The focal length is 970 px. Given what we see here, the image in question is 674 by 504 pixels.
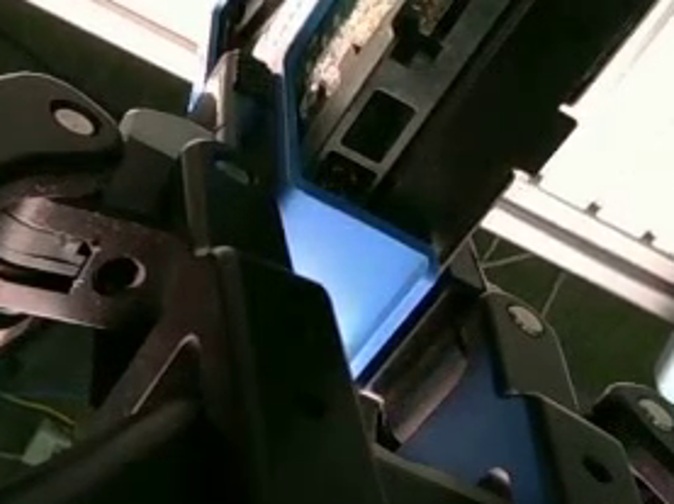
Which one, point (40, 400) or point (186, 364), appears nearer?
point (186, 364)

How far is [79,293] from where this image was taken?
0.109 m

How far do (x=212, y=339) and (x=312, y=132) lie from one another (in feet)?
0.180

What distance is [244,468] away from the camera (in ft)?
0.250

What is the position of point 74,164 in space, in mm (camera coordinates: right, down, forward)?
(-29, -10, 102)

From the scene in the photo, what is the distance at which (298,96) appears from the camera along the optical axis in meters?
0.149

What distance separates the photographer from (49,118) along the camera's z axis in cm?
10.5

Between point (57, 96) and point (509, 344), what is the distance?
0.064 m

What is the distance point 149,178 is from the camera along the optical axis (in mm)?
117

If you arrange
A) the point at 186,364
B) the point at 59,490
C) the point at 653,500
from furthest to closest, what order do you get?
the point at 653,500
the point at 186,364
the point at 59,490

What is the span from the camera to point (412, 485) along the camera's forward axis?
9.3cm

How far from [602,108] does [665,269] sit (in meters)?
0.116

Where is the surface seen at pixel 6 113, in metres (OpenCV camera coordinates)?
(-0.036, -0.015, 0.101)

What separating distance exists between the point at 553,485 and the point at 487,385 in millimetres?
22

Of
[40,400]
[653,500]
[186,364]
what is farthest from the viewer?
[40,400]

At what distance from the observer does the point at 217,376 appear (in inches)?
3.38

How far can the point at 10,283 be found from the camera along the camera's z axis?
10.4 cm

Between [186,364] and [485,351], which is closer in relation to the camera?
[186,364]

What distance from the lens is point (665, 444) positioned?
0.123 m

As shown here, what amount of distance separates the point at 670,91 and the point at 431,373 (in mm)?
435

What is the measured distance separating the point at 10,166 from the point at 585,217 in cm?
49.5

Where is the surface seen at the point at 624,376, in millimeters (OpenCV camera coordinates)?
(493, 214, 1728)

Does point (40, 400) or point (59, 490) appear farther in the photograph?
point (40, 400)
